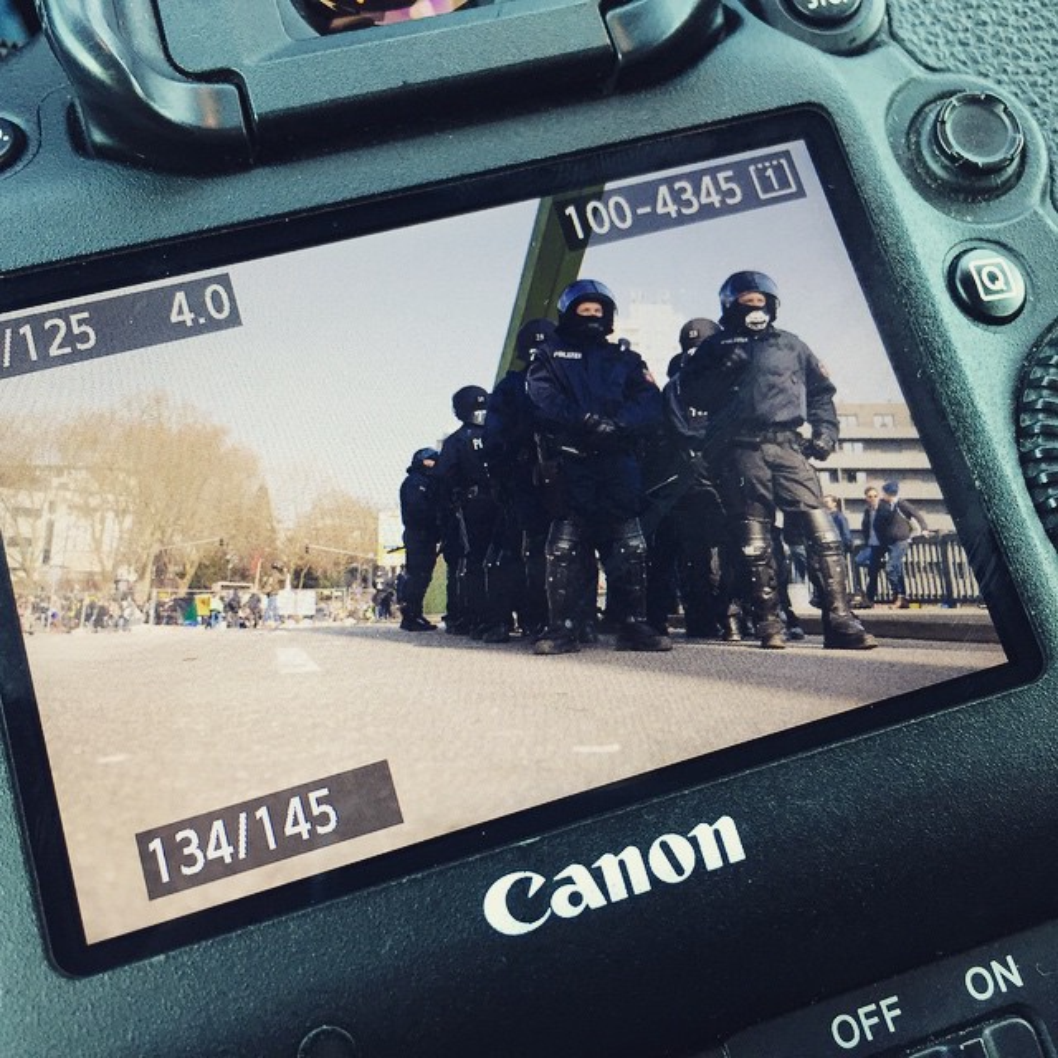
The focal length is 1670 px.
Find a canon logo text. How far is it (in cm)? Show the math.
Position in the image: (607, 878)
Edge pixels: (485, 915), (739, 838)
Size in pixels = √((739 - 485)² + (915 - 838)²) = 265 px
Physical size ≈ 1.8 cm
Distance = focal length × physical size / size in pixels = 1670 × 1.8 / 265 = 11.3 cm
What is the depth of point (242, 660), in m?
0.116
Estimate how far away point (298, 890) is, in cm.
11.2
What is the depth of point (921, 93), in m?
0.132
